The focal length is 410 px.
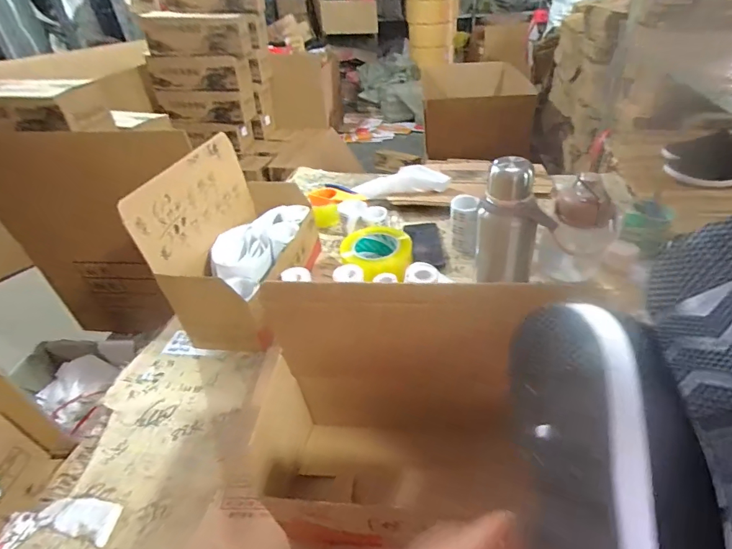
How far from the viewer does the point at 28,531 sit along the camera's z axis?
19.82 inches

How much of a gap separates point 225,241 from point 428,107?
173.6 cm

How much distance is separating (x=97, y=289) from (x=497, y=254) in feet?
3.72

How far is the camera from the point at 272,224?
2.670 feet

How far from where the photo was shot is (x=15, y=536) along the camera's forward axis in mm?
504

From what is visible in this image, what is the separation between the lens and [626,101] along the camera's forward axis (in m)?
1.62

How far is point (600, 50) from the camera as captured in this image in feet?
6.48

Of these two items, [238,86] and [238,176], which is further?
[238,86]

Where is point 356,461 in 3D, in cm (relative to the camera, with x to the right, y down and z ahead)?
(-0.8, 22.3, 49.3)

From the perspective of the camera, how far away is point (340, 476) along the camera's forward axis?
0.48 metres

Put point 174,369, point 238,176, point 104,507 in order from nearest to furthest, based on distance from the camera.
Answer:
point 104,507 < point 174,369 < point 238,176

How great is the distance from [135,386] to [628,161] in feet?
4.19

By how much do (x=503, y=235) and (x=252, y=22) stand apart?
141.8cm

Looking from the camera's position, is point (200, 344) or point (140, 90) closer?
point (200, 344)

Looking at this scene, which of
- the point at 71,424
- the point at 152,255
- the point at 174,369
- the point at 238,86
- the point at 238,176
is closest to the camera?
the point at 152,255

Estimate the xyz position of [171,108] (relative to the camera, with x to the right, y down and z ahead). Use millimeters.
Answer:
(-745, -646, 1691)

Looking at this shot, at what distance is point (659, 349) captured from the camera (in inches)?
7.04

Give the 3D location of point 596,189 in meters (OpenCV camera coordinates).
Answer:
(0.383, -0.141, 0.642)

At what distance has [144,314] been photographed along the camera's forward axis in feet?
4.68

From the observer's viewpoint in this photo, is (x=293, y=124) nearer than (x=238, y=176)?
No

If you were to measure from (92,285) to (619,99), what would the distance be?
2.03 meters

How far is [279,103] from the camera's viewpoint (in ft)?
5.92

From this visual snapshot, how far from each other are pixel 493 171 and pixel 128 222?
0.52 m
